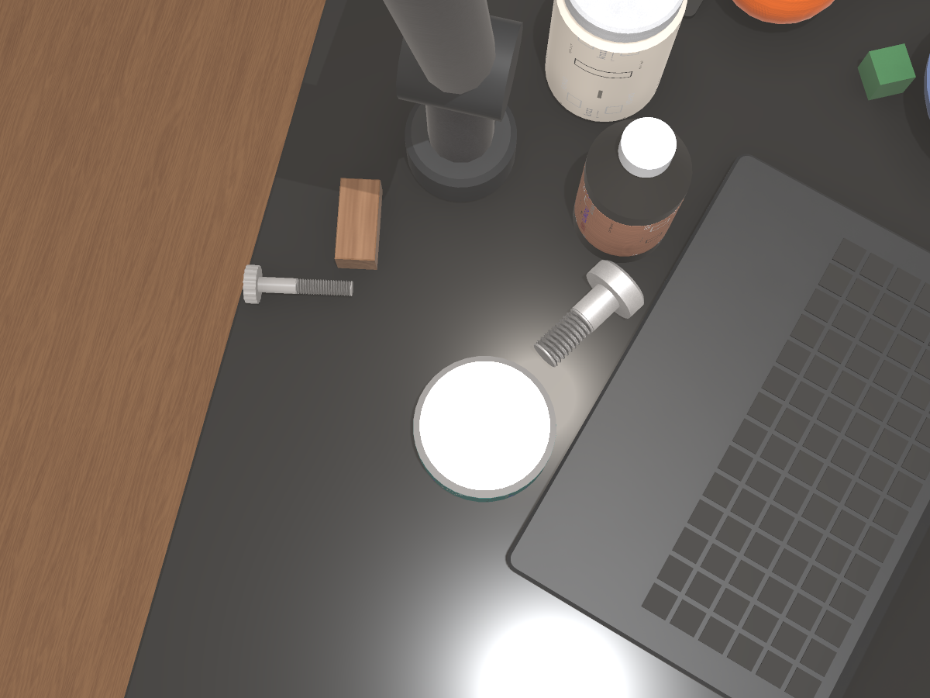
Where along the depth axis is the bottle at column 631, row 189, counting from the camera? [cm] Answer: About 68.1 centimetres
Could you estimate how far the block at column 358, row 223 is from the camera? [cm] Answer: About 76.3 centimetres
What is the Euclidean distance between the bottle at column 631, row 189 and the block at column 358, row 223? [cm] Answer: About 17.9 centimetres
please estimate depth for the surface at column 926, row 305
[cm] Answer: About 76.0 centimetres
